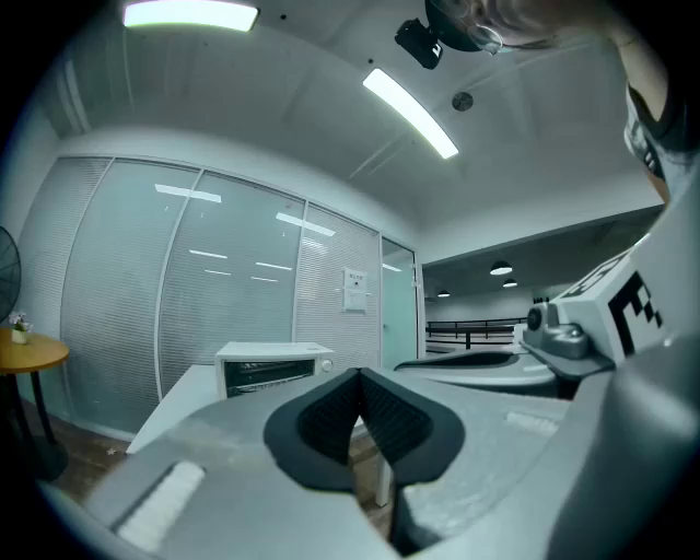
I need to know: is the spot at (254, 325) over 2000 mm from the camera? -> No.
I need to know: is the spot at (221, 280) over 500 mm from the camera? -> Yes.
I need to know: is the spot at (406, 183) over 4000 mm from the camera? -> No.
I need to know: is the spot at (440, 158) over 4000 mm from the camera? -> No.
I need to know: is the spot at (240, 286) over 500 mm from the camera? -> Yes.
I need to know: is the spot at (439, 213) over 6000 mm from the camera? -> No.
